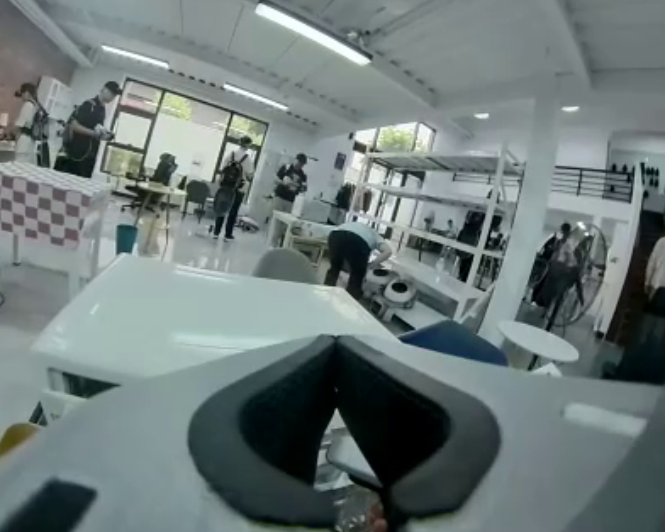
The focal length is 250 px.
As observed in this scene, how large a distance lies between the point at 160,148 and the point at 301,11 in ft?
11.934

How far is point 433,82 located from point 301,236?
2.617 meters

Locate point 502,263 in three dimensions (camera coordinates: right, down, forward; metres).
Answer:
(1.662, 0.035, 2.258)

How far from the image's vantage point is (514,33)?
1331mm

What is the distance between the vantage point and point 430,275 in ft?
8.400

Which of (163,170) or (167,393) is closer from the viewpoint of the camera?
(167,393)

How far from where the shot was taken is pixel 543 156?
188.3cm

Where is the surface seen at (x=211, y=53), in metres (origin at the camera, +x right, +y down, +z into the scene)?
(-1.940, -3.201, 2.857)

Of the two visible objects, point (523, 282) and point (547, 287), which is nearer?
point (547, 287)

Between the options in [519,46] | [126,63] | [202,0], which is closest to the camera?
[519,46]

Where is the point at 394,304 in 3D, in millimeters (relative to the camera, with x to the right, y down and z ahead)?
(655, 419, 2731)

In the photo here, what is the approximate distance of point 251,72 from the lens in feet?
10.708

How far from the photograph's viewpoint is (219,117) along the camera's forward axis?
13.237 ft

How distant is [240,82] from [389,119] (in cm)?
269.0

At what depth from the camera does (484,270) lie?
3097 mm

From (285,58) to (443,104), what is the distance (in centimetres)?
235.2

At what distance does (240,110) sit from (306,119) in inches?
52.57

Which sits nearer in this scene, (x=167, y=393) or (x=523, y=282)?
(x=167, y=393)

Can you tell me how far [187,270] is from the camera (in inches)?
14.98

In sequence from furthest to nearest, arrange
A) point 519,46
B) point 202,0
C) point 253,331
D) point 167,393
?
point 202,0 → point 519,46 → point 253,331 → point 167,393

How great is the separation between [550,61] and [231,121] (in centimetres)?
494.8

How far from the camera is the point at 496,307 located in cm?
230.7

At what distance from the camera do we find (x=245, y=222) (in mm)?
4883
